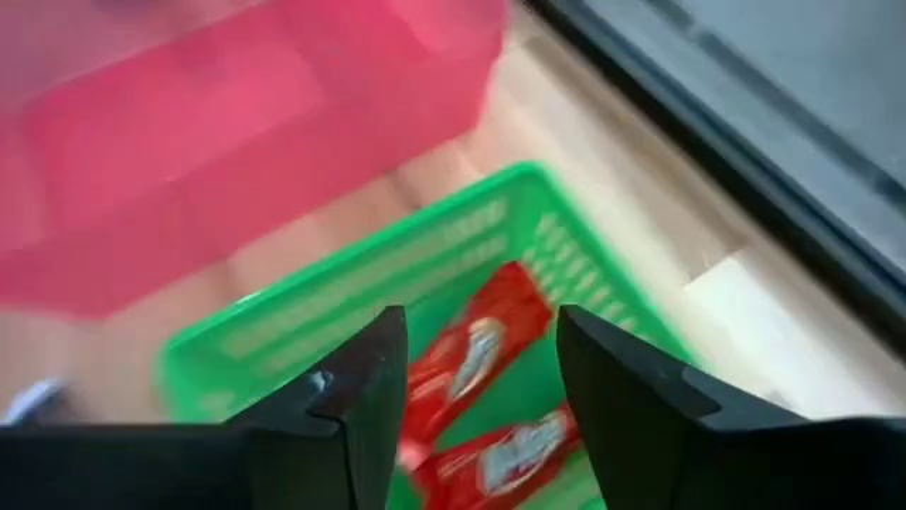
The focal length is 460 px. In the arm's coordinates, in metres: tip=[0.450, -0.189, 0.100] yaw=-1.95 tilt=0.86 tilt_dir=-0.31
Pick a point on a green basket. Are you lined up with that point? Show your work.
Green basket: at (341, 319)
Spot straight below the gripper: (493, 403)
Offset right in the picture: about -0.060 m
Offset up in the picture: about 0.030 m
Picture right, in the arm's axes = (cos(yaw), sin(yaw)) = (cos(-1.95), sin(-1.95)) = (-0.370, -0.929)
Picture up, in the arm's axes = (-sin(yaw), cos(yaw)) = (0.929, -0.370)
Move = offset right * picture right + offset up * picture up = -0.060 * (-0.370, -0.929) + 0.030 * (0.929, -0.370) = (0.050, 0.045) m
Target = tip + move = (0.450, -0.189) + (0.050, 0.045) = (0.500, -0.144) m
Length of the move = sqrt(0.050^2 + 0.045^2) = 0.067 m
Lined up (within 0.02 m)? 0.067 >= 0.02, so no
